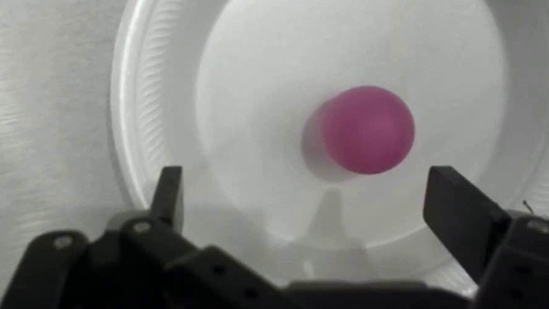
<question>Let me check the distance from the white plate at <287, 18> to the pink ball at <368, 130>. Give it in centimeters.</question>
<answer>The estimated distance from the pink ball at <368, 130> to the white plate at <287, 18> is 6.3 centimeters.</answer>
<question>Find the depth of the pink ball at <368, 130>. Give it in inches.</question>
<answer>Measured from the camera, the pink ball at <368, 130> is 7.1 inches away.</answer>
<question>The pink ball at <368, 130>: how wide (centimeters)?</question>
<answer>For the pink ball at <368, 130>, the width is 3.8 centimeters.</answer>
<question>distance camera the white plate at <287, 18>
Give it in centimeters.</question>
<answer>Looking through the camera, the white plate at <287, 18> is about 20.5 centimeters away.</answer>
